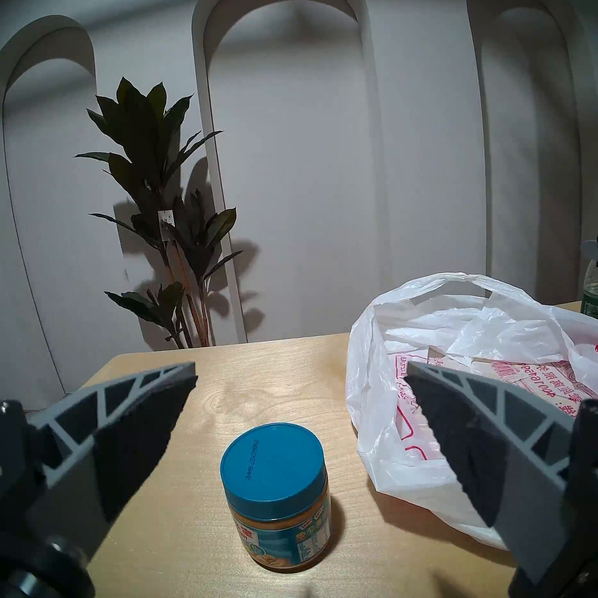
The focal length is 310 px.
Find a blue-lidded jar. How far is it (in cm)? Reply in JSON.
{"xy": [274, 471], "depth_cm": 19.8}
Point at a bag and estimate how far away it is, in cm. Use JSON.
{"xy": [561, 354], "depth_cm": 38.6}
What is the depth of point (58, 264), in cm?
163.8
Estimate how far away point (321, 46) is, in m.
1.429
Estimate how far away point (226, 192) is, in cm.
159.5
